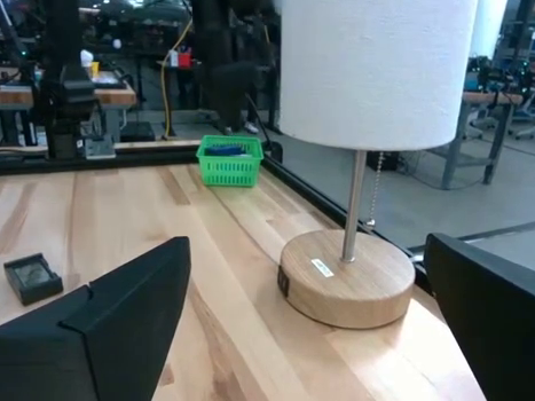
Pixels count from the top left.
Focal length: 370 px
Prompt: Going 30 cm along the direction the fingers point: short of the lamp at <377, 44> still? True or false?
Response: False.

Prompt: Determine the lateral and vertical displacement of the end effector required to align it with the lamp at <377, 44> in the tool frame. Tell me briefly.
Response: I'd say 5.5 cm right and 6.3 cm up.

